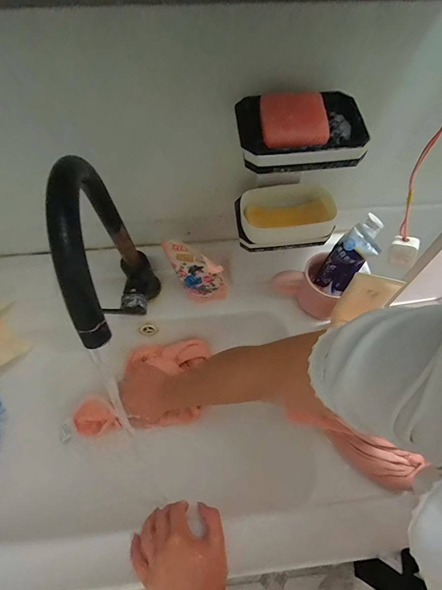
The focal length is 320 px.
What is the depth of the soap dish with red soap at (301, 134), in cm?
33.8
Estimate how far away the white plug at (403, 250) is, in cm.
48.9
